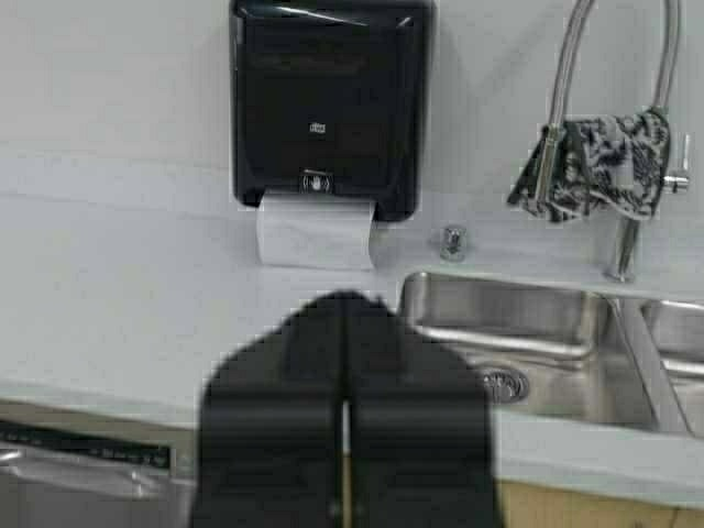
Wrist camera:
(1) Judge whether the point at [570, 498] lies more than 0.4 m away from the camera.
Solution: Yes
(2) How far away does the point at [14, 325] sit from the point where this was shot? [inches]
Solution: 39.1 in
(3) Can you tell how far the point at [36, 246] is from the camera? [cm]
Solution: 121.7 cm
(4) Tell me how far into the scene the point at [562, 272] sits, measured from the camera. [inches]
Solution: 48.3 in
